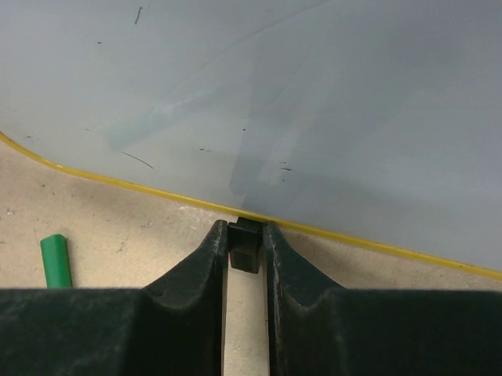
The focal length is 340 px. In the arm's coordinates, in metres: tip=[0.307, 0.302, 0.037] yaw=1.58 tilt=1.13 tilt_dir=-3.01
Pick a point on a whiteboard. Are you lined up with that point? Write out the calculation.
Whiteboard: at (364, 119)
Spot straight below the gripper: (245, 252)
Offset right in the image ≈ 0.046 m
Offset up in the image ≈ 0.020 m
Image right, in the arm's axes = (cos(yaw), sin(yaw)) = (cos(1.58), sin(1.58)) = (-0.009, 1.000)
Image up, in the arm's axes = (-sin(yaw), cos(yaw)) = (-1.000, -0.009)
Move = offset right · image right + offset up · image up = 0.046 · (-0.009, 1.000) + 0.020 · (-1.000, -0.009) = (-0.020, 0.046) m
Goal = tip + move = (0.307, 0.302) + (-0.020, 0.046) = (0.287, 0.348) m
Length of the move = √((-0.020)² + 0.046²) = 0.050 m
Lined up (within 0.02 m)? 0.050 ≥ 0.02, so no
